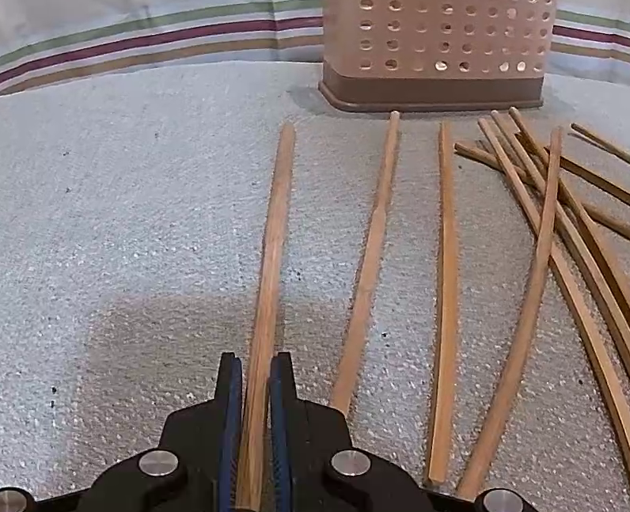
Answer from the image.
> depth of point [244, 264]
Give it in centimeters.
19.6 centimeters
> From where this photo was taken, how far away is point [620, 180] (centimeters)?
26.6 centimeters
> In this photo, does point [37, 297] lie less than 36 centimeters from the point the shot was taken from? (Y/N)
Y
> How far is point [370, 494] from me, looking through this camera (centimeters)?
6.8 centimeters
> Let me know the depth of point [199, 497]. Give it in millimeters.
68 millimeters
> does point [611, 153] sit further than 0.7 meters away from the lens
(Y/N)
N
